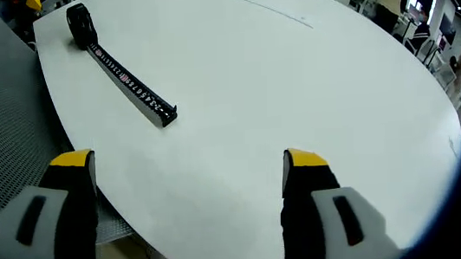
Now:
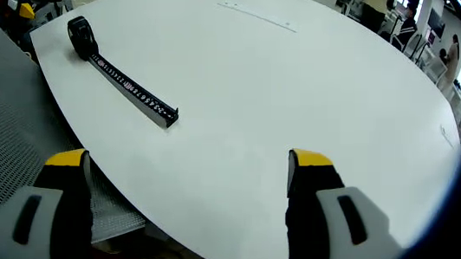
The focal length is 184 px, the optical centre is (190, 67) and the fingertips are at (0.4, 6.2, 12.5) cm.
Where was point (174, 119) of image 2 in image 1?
[171, 118]
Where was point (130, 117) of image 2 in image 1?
[125, 113]
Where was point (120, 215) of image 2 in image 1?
[107, 221]
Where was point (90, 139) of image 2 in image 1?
[79, 137]
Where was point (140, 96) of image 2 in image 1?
[136, 90]
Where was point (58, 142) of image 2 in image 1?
[48, 138]
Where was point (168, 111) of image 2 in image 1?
[165, 108]
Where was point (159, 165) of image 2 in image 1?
[151, 170]
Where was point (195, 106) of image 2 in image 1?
[197, 104]
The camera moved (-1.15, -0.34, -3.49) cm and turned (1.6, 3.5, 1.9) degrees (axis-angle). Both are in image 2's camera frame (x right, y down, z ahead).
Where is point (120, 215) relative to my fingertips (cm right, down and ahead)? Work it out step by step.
In image 1: (107, 221)
Lens distortion: too large to triangulate
Depth by eye ≈ 14.1 cm
Right of the camera ≈ -7.7 cm
Down from the camera ≈ 16.2 cm
Offset = (right, down, depth) - fingertips = (-7.7, 16.2, 14.1) - (0.4, 6.2, 12.5) = (-8.1, 10.0, 1.6) cm
Is that point where the fingertips would close? no
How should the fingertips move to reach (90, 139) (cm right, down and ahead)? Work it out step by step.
In image 1: (79, 137)
Lens distortion: too large to triangulate
Depth by eye ≈ 22.3 cm
Right of the camera ≈ -14.5 cm
Down from the camera ≈ 10.5 cm
Offset = (right, down, depth) - fingertips = (-14.5, 10.5, 22.3) - (0.4, 6.2, 12.5) = (-14.9, 4.3, 9.8) cm
Is that point where the fingertips would close? no
